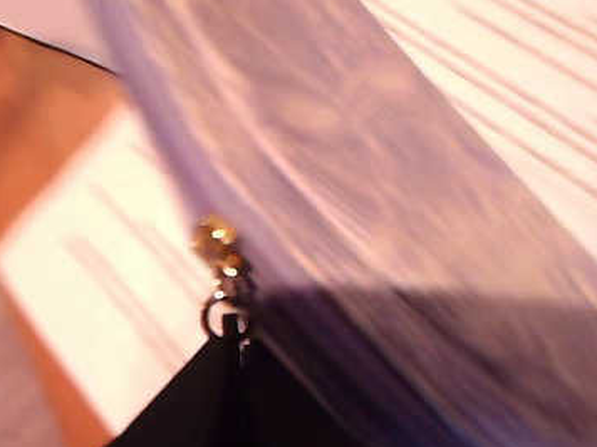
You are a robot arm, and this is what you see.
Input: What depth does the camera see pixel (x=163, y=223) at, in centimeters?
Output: 26.2 cm
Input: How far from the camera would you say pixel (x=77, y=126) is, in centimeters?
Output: 29.1 cm
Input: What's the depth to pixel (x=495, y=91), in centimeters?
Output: 23.6 cm
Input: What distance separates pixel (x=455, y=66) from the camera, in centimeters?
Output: 24.3 cm
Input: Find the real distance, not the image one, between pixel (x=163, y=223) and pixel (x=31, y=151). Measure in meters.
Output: 0.075 m
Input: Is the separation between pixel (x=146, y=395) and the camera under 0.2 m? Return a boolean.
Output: False
